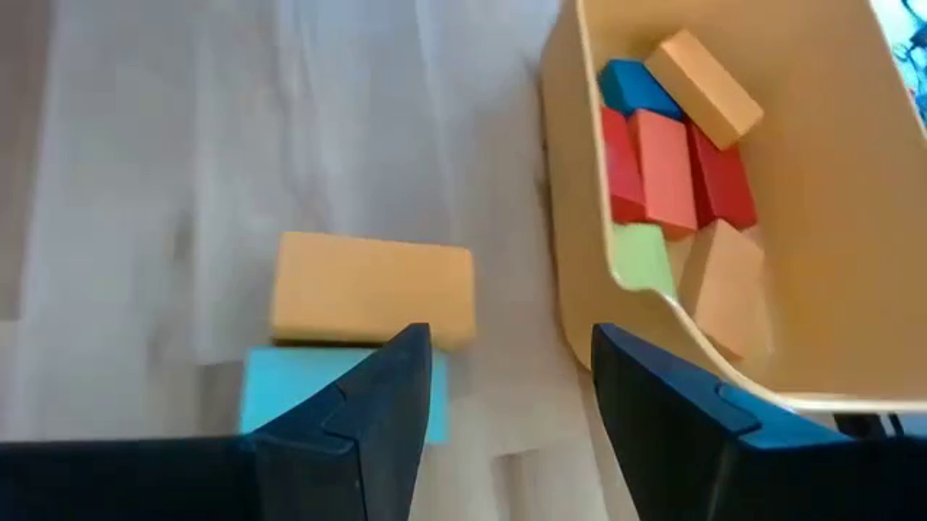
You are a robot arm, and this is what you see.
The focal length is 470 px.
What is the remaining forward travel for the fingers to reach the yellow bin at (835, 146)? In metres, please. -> To be level with the yellow bin, the gripper must still advance 0.123 metres.
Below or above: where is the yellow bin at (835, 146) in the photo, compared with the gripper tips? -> The yellow bin at (835, 146) appears above the gripper tips in the photo.
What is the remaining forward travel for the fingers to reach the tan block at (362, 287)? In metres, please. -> To be level with the tan block at (362, 287), the gripper must still advance 0.033 metres.
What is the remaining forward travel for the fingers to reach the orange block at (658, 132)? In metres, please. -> To be level with the orange block at (658, 132), the gripper must still advance 0.139 metres.
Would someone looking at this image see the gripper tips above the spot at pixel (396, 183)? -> No.
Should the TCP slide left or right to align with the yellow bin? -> To grasp the yellow bin, the jaws have to slide right.
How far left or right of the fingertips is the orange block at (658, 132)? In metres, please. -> The arm's lateral step to align the jaws with the orange block at (658, 132) is 0.079 metres to the right.
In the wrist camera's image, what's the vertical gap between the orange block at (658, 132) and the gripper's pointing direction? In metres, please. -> In the wrist view, the vertical jog that puts the tool tip in line with the orange block at (658, 132) is 0.035 metres up.
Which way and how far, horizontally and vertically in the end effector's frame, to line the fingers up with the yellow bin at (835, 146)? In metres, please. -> To center the yellow bin at (835, 146) on the tool axis, the gripper moves 0.155 metres to the right and 0.030 metres up.
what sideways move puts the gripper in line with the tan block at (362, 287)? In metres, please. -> The lateral shift required before the jaws line up with the tan block at (362, 287) is 0.043 metres to the left.
